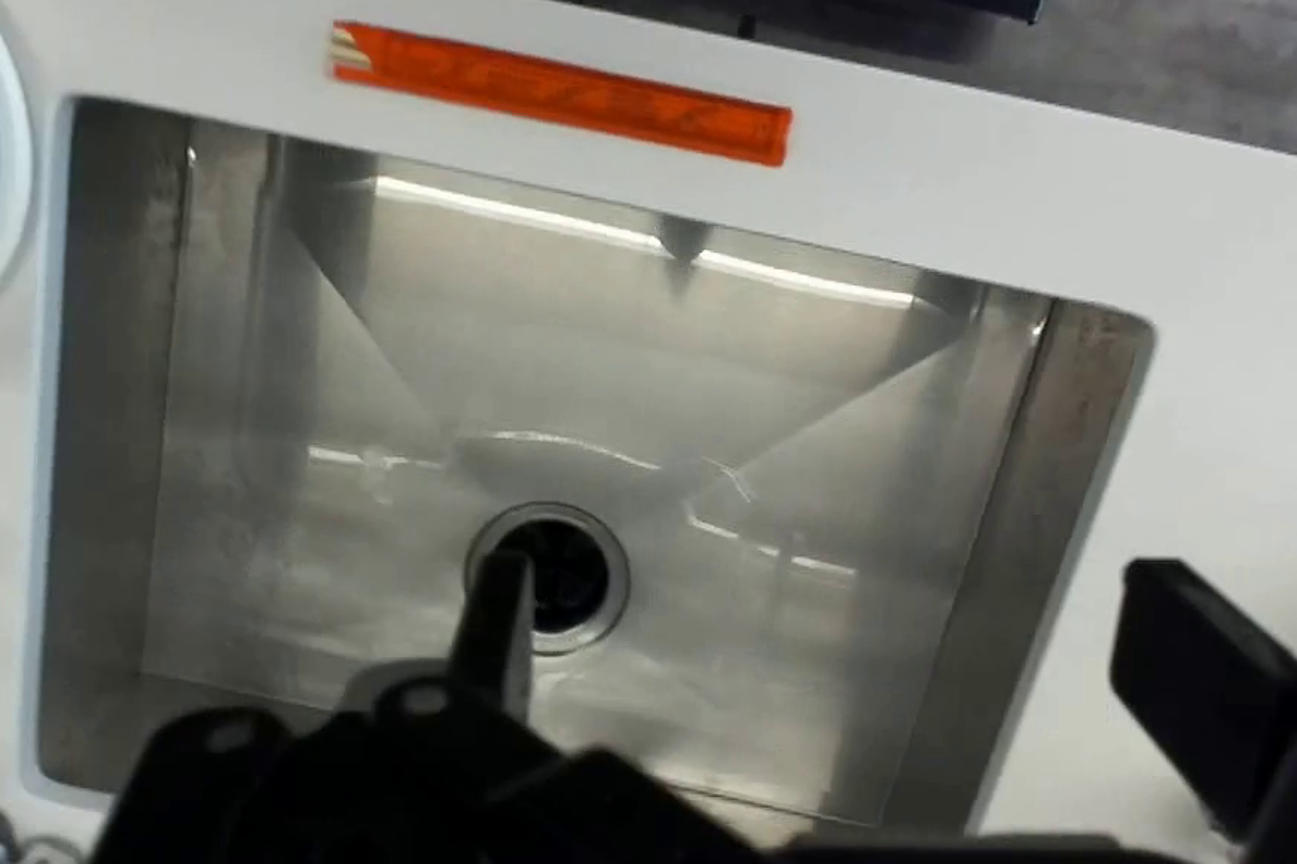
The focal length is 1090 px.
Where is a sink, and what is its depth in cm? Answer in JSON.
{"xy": [579, 345], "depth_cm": 71.2}
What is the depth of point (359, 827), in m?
0.114
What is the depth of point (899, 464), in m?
0.725
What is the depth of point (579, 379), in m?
0.720
